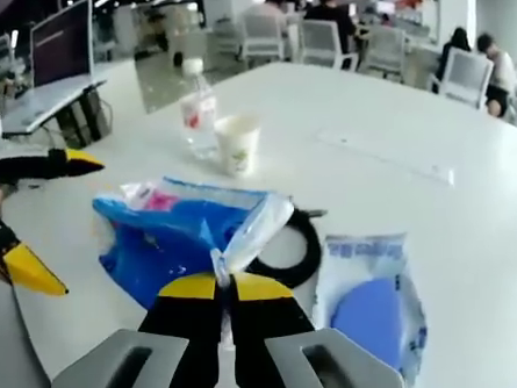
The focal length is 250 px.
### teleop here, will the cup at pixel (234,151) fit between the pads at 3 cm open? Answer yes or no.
No

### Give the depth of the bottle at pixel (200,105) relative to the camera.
About 38.9 cm

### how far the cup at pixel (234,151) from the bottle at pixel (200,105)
About 9.7 cm

